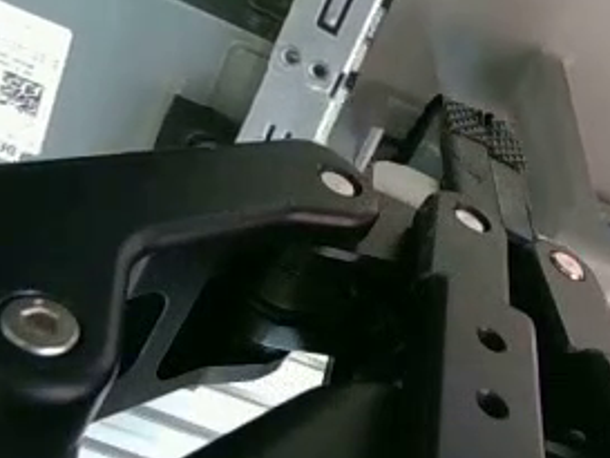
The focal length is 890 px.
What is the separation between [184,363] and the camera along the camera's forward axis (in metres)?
0.11

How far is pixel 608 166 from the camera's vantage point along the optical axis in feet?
1.24

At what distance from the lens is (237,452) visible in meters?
0.08

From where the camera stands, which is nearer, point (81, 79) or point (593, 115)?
point (81, 79)

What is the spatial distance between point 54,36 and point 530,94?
0.650 feet

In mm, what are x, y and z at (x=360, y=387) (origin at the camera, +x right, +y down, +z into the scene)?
(6, 17, 94)

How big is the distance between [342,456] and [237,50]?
0.470ft

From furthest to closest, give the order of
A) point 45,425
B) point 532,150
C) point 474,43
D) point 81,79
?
point 474,43 → point 532,150 → point 81,79 → point 45,425

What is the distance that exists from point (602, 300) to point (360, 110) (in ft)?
0.87

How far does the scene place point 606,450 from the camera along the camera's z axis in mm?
93

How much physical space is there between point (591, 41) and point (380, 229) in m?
0.26

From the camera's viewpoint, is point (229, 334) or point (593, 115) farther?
point (593, 115)

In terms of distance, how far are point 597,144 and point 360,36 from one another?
21.9 centimetres

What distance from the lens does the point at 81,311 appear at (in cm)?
8.0

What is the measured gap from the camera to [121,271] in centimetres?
8.7

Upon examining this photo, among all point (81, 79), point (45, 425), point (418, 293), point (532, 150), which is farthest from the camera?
point (532, 150)

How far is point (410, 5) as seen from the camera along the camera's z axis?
355 millimetres

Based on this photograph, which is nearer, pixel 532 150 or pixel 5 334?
pixel 5 334

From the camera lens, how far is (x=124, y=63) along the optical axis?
0.712 feet

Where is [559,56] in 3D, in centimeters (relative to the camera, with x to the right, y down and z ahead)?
(10.5, -7.1, 35.6)

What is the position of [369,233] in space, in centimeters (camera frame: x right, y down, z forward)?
(0.9, 0.1, 11.9)

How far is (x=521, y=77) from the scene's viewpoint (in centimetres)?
36.3
